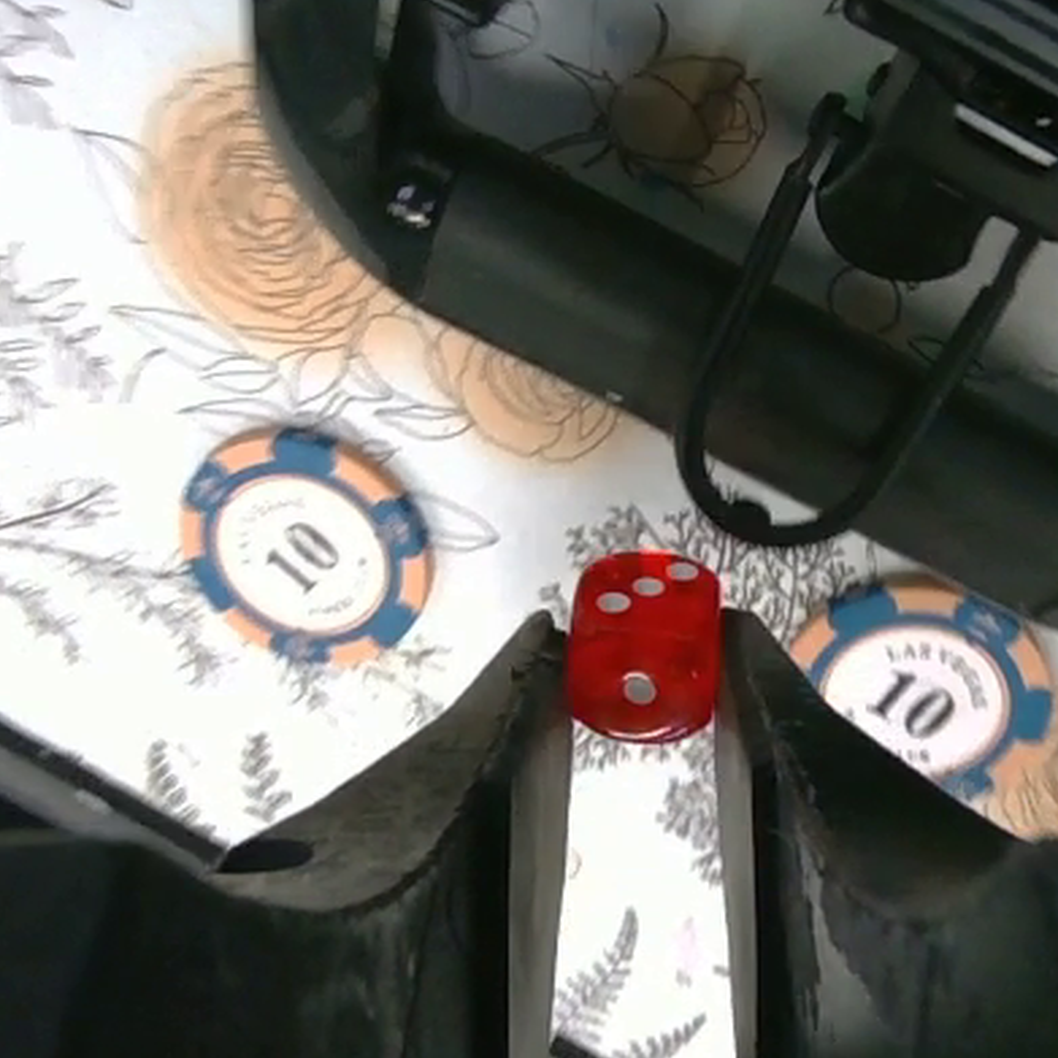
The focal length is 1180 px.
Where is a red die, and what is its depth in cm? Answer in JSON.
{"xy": [642, 629], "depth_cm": 13.4}
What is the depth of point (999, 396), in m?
0.15
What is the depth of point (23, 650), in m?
0.20
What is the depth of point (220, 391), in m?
0.17
